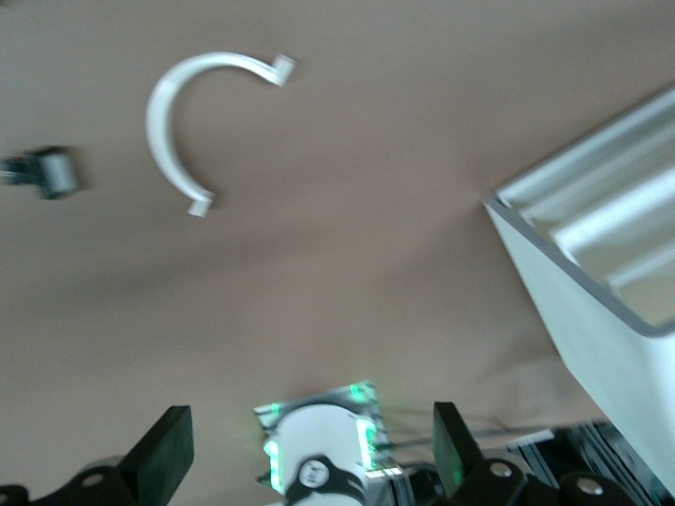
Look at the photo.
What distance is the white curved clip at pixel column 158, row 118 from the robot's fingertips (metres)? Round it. approx. 0.37 m
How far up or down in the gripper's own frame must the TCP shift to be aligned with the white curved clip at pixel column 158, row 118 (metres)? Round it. 0.18 m up
